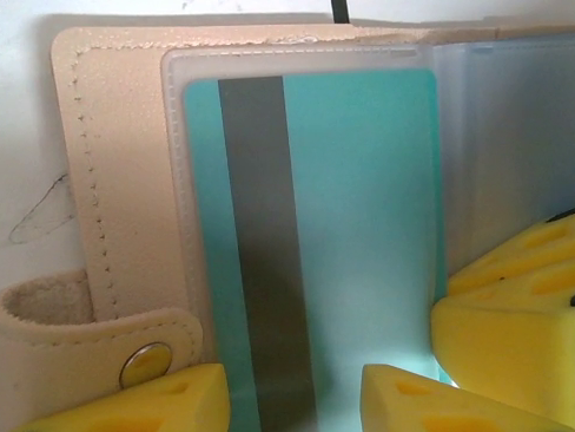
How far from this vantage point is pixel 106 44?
0.268 feet

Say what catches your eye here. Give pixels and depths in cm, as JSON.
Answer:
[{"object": "teal card", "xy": [359, 226], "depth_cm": 9.8}, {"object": "tan card holder", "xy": [125, 165], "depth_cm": 8.5}]

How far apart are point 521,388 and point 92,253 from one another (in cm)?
8.1

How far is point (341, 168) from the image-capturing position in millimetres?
95

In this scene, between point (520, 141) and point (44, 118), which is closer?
point (44, 118)

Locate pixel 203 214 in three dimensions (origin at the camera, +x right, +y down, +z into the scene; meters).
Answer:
(-0.016, 0.000, 0.087)

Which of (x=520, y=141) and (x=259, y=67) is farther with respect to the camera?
(x=520, y=141)

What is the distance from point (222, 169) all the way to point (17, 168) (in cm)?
3.5

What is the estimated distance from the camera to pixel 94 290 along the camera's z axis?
0.273 feet

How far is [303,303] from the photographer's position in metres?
0.095

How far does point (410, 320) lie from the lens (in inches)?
4.15

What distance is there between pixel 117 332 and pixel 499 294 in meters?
0.072

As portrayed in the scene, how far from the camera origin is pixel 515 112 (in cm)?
11.3

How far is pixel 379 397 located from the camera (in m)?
0.076

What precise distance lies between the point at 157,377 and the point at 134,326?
0.037ft

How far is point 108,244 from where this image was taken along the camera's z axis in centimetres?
8.4

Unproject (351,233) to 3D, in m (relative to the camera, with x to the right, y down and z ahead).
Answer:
(0.013, 0.004, 0.098)
